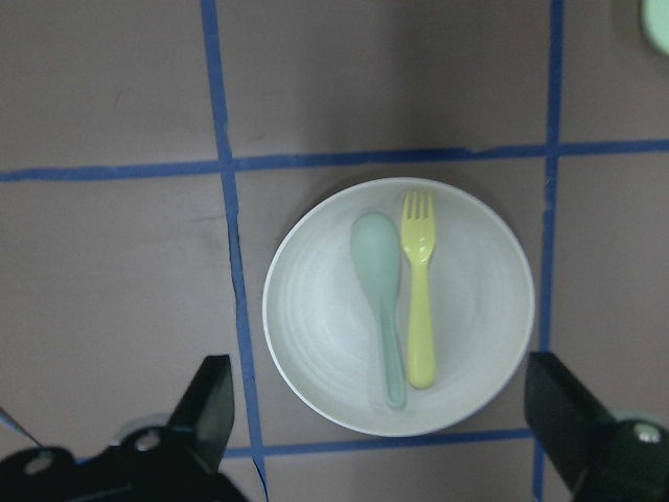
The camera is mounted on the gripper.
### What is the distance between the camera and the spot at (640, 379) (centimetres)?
41.6 centimetres

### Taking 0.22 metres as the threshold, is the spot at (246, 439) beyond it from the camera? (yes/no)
yes

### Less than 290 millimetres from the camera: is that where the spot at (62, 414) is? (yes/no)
no

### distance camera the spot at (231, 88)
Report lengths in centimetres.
34.6 centimetres

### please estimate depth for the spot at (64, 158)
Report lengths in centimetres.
35.1 centimetres

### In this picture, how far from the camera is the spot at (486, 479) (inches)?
17.1 inches

